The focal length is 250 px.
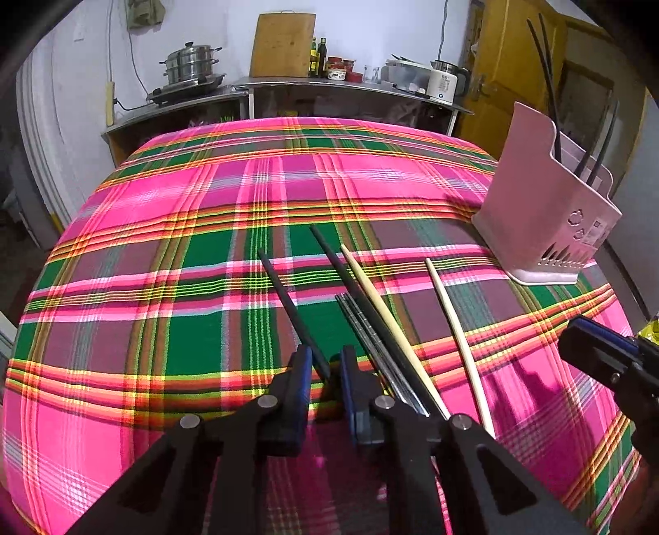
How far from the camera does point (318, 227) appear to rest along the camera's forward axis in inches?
7.58

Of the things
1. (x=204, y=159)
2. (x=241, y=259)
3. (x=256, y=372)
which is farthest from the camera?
(x=204, y=159)

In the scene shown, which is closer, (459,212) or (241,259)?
(241,259)

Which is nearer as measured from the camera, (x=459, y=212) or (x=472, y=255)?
(x=472, y=255)

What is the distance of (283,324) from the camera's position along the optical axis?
139 mm

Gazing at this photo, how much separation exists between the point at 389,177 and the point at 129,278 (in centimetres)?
26.9

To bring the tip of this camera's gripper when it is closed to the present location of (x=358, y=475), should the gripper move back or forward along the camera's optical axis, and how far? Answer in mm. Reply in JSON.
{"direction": "back", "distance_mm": 38}

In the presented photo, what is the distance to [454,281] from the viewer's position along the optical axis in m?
0.17

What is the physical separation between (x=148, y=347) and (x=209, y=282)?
0.06 m

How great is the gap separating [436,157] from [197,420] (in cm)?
42.4

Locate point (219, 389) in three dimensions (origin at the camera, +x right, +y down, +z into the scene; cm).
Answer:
(-5.4, 5.1, 11.2)

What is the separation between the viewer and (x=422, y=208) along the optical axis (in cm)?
22.5

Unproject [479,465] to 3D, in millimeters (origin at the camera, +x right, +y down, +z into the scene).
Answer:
(40, 47, 45)

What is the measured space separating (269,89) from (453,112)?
3.193 ft

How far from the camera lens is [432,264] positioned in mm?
175

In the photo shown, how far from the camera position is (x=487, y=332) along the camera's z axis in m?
0.14

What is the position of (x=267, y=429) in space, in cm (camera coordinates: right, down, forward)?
(-1.8, 4.4, 6.8)

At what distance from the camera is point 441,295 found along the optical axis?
0.519ft

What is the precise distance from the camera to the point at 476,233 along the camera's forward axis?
0.21 meters

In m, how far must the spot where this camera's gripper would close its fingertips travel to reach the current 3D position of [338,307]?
0.03

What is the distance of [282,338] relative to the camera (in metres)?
0.13

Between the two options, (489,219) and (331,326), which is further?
(489,219)

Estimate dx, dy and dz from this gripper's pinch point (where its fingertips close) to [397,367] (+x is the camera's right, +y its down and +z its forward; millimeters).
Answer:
(38, 8, -4)

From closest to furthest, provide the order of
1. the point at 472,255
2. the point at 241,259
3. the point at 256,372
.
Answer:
the point at 256,372
the point at 241,259
the point at 472,255

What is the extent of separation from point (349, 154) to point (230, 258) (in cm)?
21.6

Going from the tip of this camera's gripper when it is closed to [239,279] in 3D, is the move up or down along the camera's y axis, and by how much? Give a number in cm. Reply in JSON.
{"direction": "up", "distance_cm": 4.0}

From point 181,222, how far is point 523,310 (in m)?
0.29
